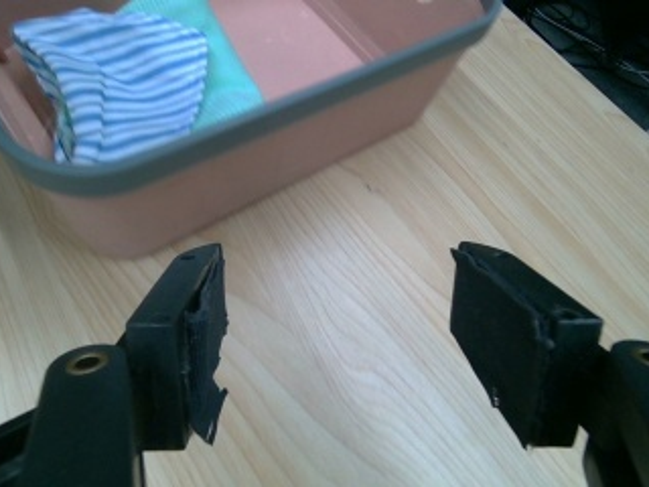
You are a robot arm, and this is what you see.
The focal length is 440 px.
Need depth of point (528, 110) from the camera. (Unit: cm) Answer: 35.5
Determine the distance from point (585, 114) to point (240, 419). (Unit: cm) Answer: 35.3
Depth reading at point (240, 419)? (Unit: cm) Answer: 20.5
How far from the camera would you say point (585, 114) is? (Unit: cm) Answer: 36.8
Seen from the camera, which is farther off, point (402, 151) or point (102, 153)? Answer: point (402, 151)
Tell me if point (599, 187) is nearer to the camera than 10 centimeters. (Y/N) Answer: N
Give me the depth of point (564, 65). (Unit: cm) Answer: 39.4
